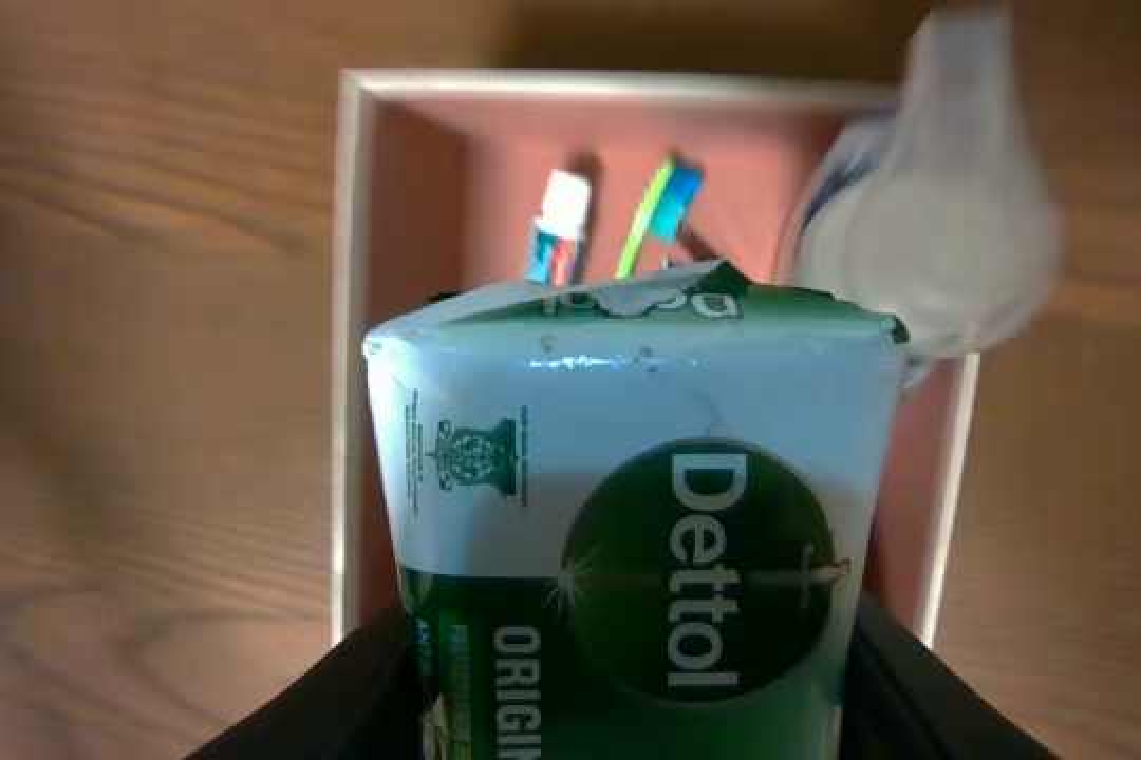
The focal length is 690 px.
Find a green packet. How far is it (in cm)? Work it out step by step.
Pixel: (634, 423)
Opposite edges: (389, 511), (871, 511)
Apparent size = 871 - 389 = 482 px
True size ~ 4.9 cm
Depth = focal length * true size / apparent size = 690 * 4.9 / 482 = 7.0 cm
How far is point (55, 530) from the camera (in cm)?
36.0
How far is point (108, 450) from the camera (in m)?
0.348
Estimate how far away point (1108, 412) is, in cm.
27.1
